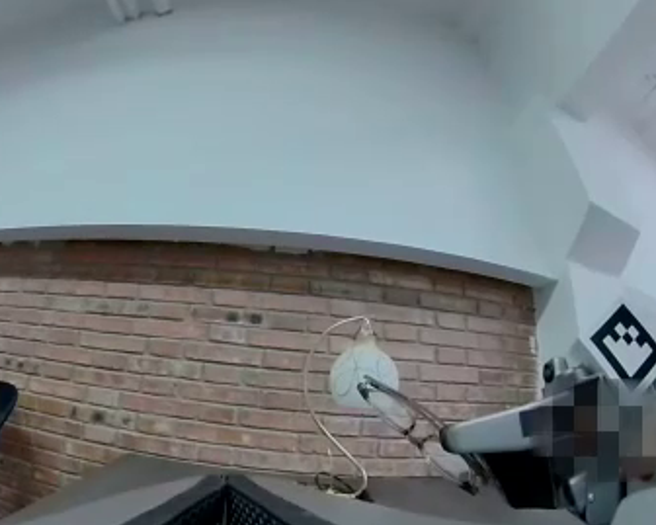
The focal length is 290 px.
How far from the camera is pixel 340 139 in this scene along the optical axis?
1059 millimetres

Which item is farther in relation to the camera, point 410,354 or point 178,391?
point 410,354

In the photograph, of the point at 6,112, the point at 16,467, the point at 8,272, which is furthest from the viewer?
the point at 6,112

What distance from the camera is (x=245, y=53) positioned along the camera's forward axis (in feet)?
3.883

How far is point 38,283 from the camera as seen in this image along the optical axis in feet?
2.349

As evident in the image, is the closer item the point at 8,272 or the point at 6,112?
the point at 8,272

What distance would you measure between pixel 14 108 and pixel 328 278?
164.3 cm

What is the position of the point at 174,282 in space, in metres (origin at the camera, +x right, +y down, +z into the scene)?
(-0.480, 0.050, 0.853)

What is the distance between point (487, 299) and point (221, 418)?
3.387ft

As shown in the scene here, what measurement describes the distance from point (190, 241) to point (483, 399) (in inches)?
45.06

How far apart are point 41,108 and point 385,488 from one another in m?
1.941

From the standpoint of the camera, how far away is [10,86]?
90.5cm

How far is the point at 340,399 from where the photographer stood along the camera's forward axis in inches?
21.26

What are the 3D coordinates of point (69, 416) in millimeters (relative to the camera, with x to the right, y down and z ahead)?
(-774, 462, 584)

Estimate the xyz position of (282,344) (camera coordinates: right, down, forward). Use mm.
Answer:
(-131, 246, 866)

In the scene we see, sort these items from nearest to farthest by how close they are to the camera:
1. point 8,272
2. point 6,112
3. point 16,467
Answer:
point 16,467
point 8,272
point 6,112

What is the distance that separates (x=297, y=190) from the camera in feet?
3.052

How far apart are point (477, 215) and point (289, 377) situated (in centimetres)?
84.4

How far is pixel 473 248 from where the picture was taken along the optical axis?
1.016 m

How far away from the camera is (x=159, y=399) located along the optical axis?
0.698 meters

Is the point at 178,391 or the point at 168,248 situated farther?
the point at 168,248

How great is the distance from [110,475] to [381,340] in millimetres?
861

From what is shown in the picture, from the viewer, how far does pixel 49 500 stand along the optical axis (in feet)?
0.760
